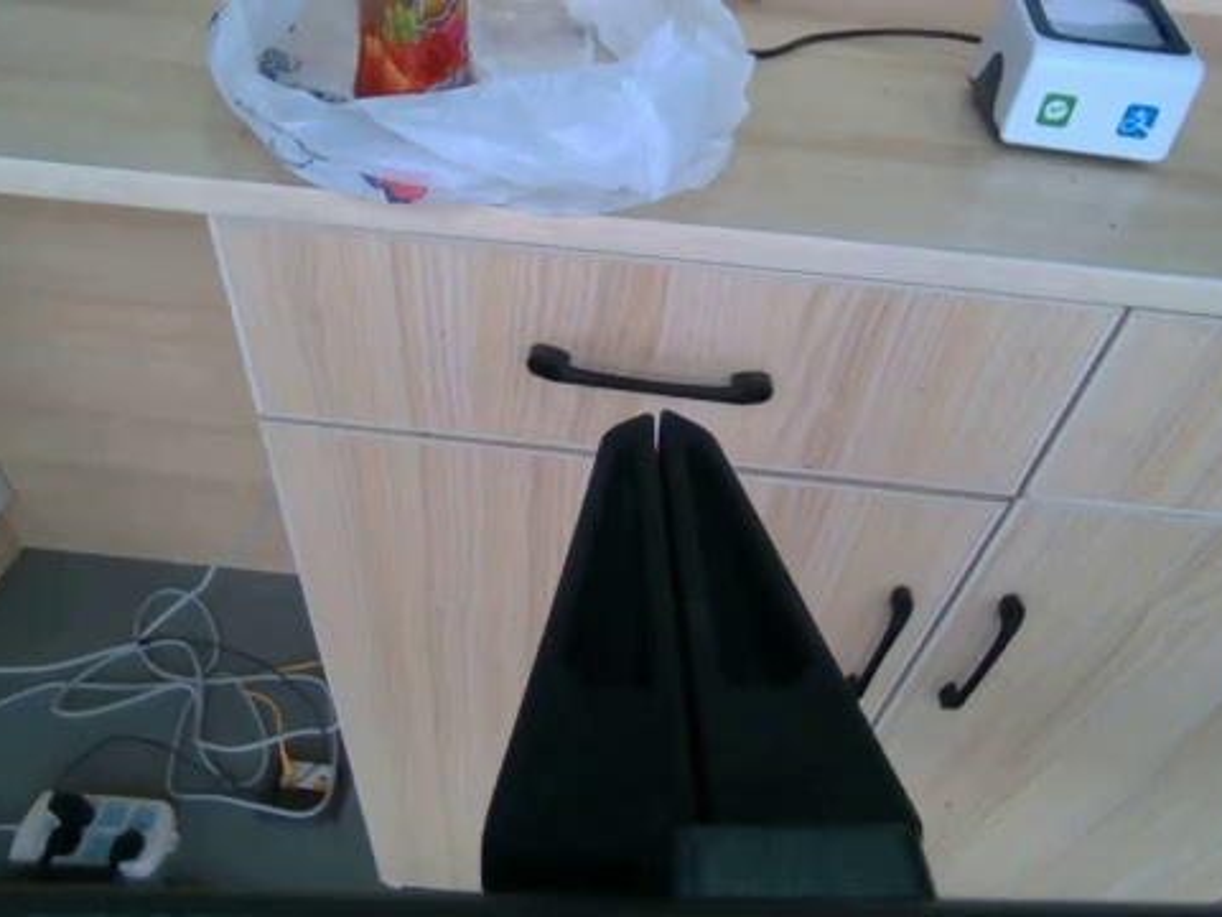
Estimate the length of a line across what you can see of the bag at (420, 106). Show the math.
Physical size ≈ 22.0 cm
Edge pixels: (232, 106), (747, 106)
Size in pixels = 747 − 232 = 515 px
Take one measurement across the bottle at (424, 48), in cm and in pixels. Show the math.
Physical size ≈ 4.8 cm
Edge pixels: (362, 48), (467, 48)
Size in pixels = 467 − 362 = 105 px
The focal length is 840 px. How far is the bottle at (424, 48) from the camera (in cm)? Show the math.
Depth = focal length × physical size / size in pixels = 840 × 4.8 / 105 = 38.4 cm
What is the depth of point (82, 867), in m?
1.00
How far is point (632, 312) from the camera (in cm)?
42.3
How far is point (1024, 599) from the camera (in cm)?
55.7
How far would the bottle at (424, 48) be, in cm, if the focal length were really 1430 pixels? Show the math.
Depth = focal length × physical size / size in pixels = 1430 × 4.8 / 105 = 65.4 cm
